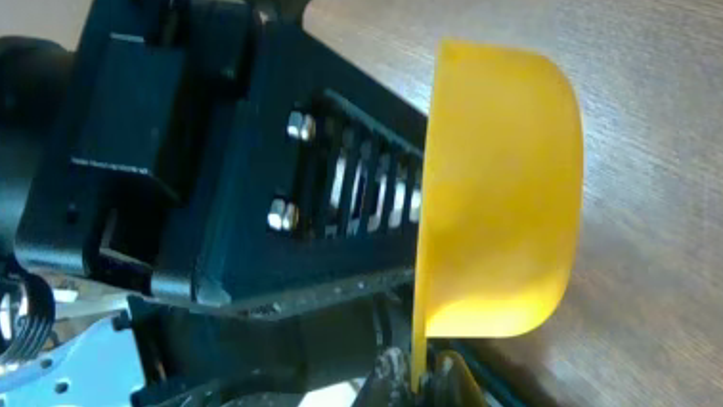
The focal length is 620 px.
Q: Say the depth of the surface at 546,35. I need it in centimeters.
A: 31.5 centimeters
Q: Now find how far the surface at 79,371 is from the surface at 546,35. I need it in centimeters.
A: 29.1 centimeters
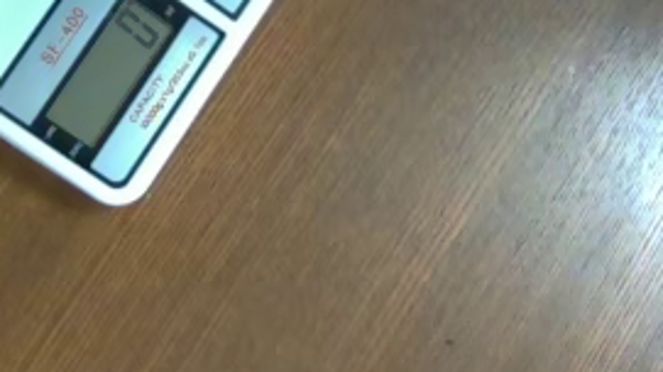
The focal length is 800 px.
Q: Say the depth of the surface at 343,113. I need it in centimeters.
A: 30.7 centimeters
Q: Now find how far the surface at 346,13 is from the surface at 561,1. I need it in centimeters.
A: 8.6 centimeters
